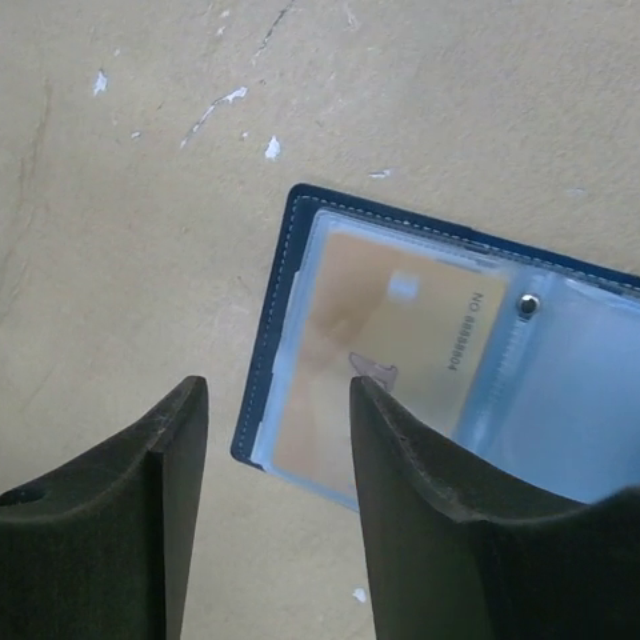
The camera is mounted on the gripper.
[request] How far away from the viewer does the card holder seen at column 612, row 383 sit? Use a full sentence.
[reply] Judging by eye, the card holder seen at column 612, row 383 is 16.2 centimetres from the camera.
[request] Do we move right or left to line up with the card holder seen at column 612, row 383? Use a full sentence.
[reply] Relative to my fingers, the card holder seen at column 612, row 383 is on my right.
